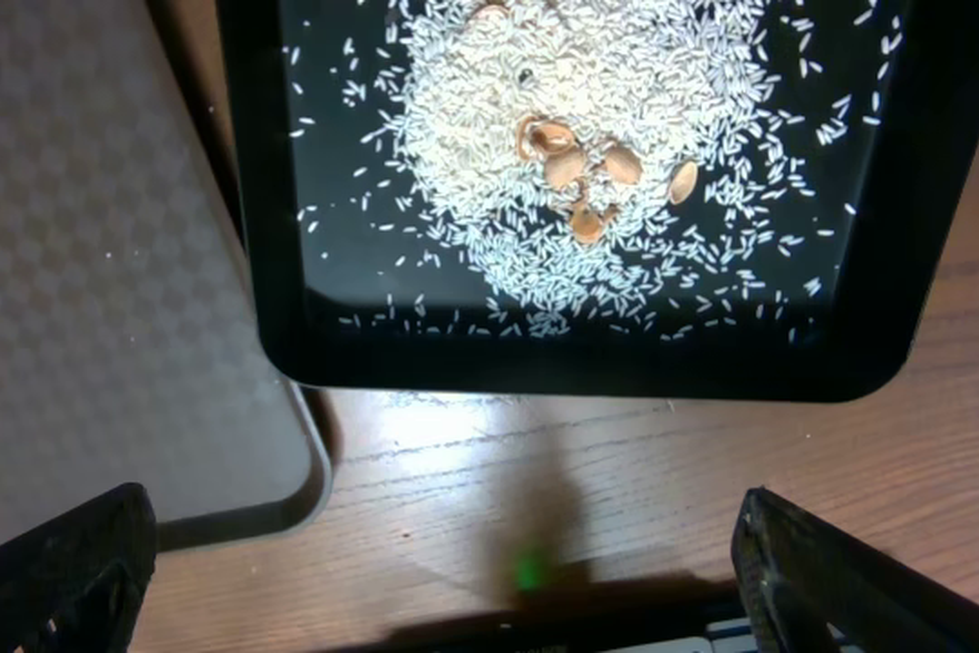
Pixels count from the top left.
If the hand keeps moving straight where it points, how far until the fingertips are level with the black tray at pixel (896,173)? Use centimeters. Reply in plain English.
The fingertips would draw level with the black tray at pixel (896,173) after a forward move of 17 centimeters.
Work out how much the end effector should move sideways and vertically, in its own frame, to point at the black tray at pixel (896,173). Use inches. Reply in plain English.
In the end effector's frame, pointing the fingers straight at the black tray at pixel (896,173) calls for a shift of 7 inches right and 1 inch up.
